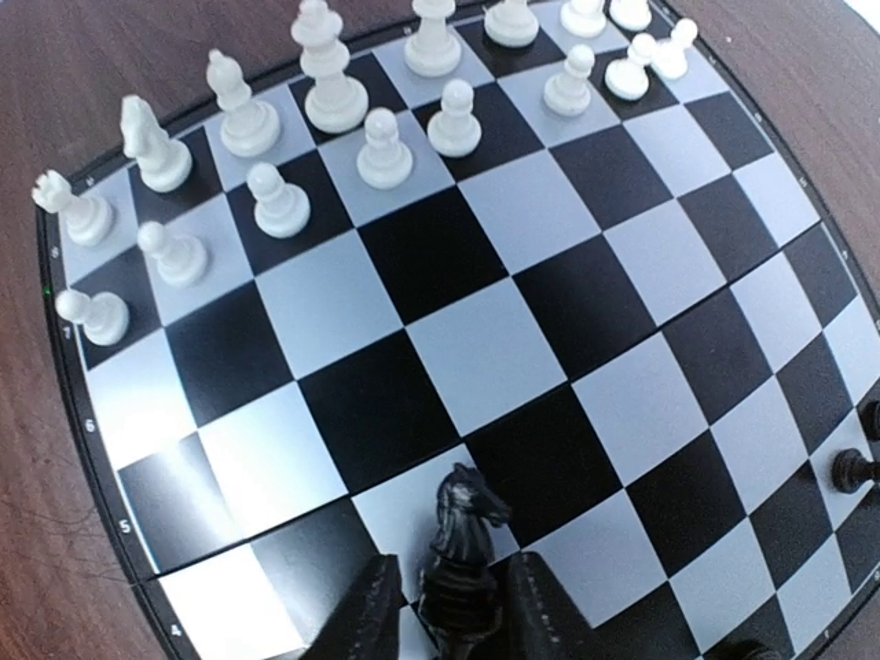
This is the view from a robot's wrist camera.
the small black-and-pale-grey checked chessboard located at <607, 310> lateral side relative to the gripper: Right.
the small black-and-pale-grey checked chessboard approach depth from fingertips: 5.3 centimeters.
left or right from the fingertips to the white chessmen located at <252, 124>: Left.
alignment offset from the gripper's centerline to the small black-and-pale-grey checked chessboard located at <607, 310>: 4.2 centimeters to the right, 4.2 centimeters up.
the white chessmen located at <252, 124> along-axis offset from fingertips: 7.3 centimeters.
